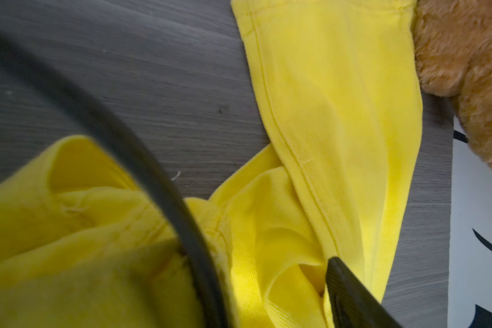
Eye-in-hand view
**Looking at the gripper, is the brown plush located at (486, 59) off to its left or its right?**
Right

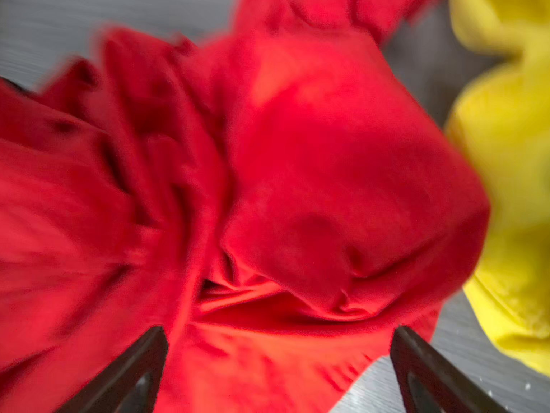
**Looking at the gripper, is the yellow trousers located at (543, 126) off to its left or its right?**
Right

